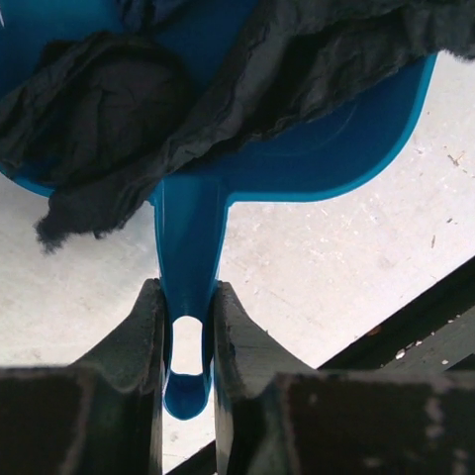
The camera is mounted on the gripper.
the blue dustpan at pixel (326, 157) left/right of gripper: Right.
